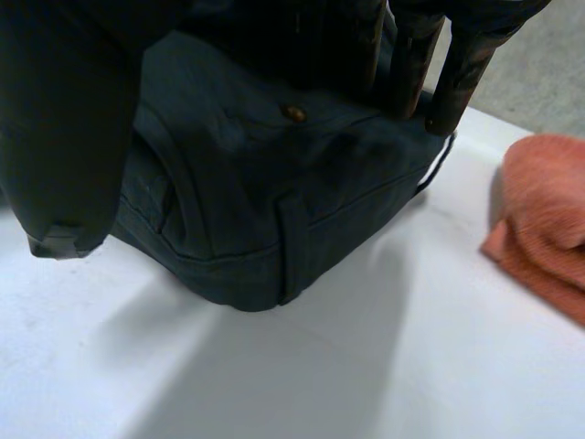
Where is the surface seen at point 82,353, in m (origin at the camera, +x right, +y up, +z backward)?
(-0.075, -0.049, -0.129)

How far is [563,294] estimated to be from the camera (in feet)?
0.714

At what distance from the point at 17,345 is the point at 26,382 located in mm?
15

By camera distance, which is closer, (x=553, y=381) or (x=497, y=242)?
(x=553, y=381)

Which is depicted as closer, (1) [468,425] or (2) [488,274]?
(1) [468,425]

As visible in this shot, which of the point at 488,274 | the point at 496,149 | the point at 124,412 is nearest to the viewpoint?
the point at 124,412

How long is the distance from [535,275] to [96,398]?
0.801 ft

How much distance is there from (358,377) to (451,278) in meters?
0.099

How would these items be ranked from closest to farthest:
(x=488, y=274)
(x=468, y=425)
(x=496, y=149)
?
(x=468, y=425), (x=488, y=274), (x=496, y=149)

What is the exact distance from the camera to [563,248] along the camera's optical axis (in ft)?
0.693

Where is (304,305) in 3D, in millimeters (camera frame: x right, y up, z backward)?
(7, -42, -171)

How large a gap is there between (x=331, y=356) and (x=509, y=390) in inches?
3.39

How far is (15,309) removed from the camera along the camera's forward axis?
0.443ft

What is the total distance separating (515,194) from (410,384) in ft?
0.556

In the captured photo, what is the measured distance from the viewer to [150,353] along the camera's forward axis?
0.135 m

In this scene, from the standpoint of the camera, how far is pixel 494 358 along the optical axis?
176mm

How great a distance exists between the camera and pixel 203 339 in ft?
0.476

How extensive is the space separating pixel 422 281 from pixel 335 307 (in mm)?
64

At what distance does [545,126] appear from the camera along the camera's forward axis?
0.550m

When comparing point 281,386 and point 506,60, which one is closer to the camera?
point 281,386

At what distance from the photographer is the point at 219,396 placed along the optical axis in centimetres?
13.0

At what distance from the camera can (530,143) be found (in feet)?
1.014

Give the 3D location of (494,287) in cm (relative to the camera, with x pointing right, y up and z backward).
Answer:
(12.6, -4.3, -21.9)
